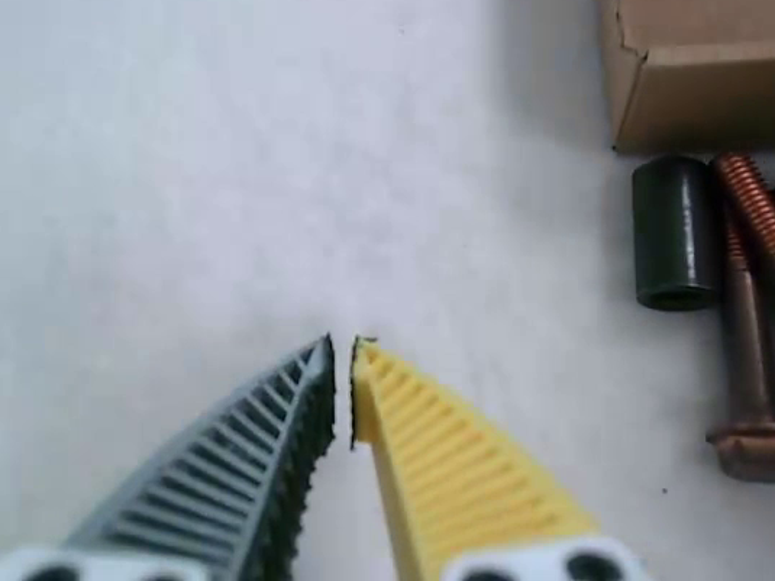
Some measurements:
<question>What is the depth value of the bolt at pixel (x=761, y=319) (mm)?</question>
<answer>163 mm</answer>
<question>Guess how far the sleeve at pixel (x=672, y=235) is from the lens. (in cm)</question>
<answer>17.3 cm</answer>
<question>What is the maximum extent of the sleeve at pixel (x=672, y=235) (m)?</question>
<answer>0.042 m</answer>
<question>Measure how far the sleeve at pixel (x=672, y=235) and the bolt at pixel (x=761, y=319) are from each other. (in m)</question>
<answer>0.029 m</answer>
